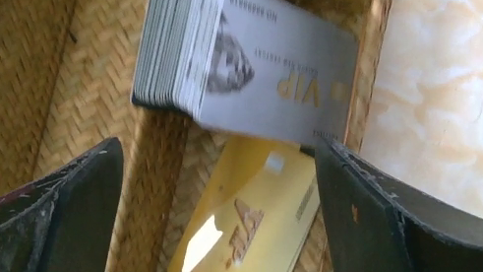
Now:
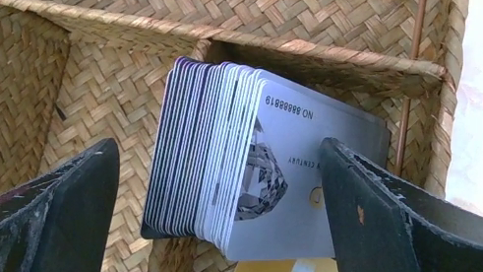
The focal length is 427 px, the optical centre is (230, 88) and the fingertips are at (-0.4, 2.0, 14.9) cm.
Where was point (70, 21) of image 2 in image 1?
out of view
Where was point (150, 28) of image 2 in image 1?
out of view
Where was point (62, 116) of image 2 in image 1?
[74, 40]
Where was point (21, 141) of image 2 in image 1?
[39, 55]
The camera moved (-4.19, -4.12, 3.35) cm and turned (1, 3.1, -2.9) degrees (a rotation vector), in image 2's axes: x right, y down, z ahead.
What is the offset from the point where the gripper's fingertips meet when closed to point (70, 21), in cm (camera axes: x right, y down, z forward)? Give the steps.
Match in image 1: out of view, so can't triangulate
Depth ≈ 18.0 cm
Right of the camera = (x - centre x) · depth / focal length = (70 - 230) · 18.0 / 427 = -6.7 cm
Down from the camera = (y - centre y) · depth / focal length = (21 - 88) · 18.0 / 427 = -2.8 cm
From the fingertips = (right, down, depth) - fingertips = (-6.7, -2.8, 18.0) - (-0.4, 2.0, 14.9) = (-6.3, -4.8, 3.1) cm
Between the fingers? no
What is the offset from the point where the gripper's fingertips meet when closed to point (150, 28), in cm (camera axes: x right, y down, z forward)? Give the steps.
Match in image 1: out of view, so can't triangulate
Depth ≈ 15.2 cm
Right of the camera = (x - centre x) · depth / focal length = (150 - 230) · 15.2 / 427 = -2.8 cm
Down from the camera = (y - centre y) · depth / focal length = (28 - 88) · 15.2 / 427 = -2.1 cm
From the fingertips = (right, down, depth) - fingertips = (-2.8, -2.1, 15.2) - (-0.4, 2.0, 14.9) = (-2.4, -4.1, 0.3) cm
Between the fingers? no
